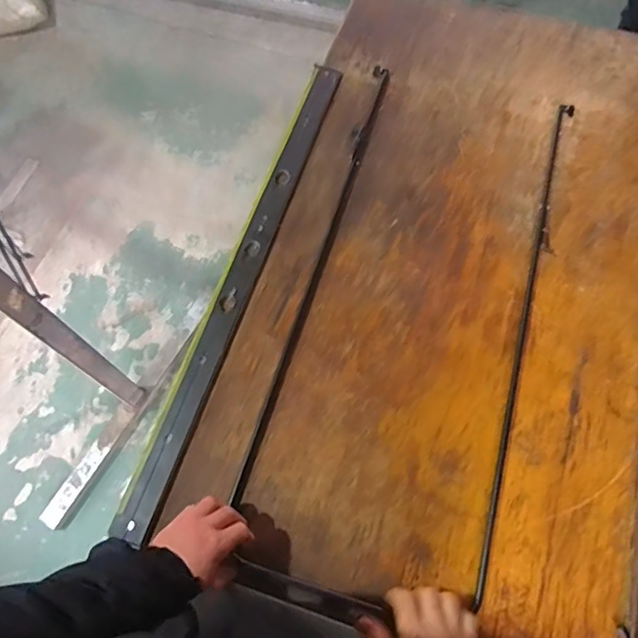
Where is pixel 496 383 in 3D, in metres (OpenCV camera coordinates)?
(0.258, 0.093, 0.772)

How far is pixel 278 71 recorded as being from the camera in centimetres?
201.0

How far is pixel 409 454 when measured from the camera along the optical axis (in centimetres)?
73.5

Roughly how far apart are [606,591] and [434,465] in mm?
252

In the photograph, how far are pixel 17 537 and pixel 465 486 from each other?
4.021ft

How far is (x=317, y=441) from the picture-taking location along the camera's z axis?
74.7 cm

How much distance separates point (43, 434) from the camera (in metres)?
1.503

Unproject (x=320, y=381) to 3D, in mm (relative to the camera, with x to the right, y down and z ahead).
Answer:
(2, 92, 778)

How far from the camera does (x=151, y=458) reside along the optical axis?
72.7 cm

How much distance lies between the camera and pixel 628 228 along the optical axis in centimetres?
87.9

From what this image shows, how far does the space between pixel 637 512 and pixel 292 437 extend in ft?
1.541

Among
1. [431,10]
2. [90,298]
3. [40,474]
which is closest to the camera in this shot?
[431,10]

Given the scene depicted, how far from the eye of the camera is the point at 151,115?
77.08 inches

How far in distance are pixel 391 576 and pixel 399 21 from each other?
100.5 cm

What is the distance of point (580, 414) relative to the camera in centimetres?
75.4

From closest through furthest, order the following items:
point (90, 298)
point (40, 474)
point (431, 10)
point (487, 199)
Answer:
point (487, 199), point (431, 10), point (40, 474), point (90, 298)

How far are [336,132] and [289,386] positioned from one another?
1.584ft

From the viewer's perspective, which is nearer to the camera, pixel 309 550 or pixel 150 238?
pixel 309 550

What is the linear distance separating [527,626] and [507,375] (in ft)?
1.047

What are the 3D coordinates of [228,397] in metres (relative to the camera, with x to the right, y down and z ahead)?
(-0.132, 0.114, 0.773)

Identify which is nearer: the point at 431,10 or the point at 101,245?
the point at 431,10

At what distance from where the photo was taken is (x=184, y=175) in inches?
73.78

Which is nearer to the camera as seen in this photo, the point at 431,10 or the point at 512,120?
the point at 512,120
